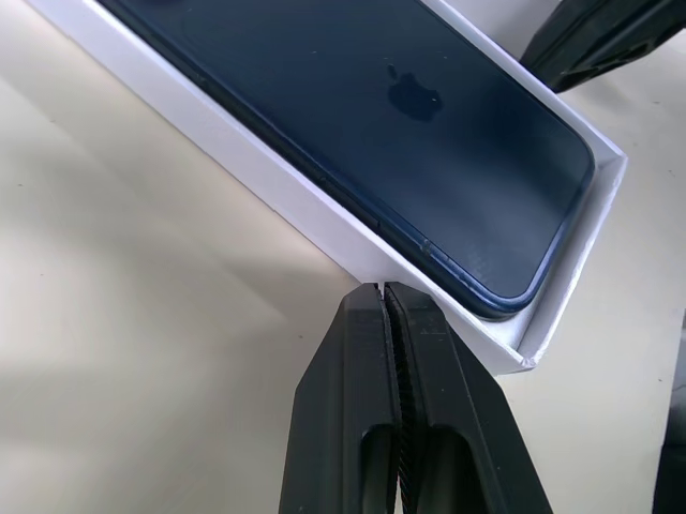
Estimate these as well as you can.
Query: how far away is the box wall at (x=269, y=182) from the surface at (x=169, y=103)
I need it in meters. Answer None if you can't see it.
Result: 0.033 m
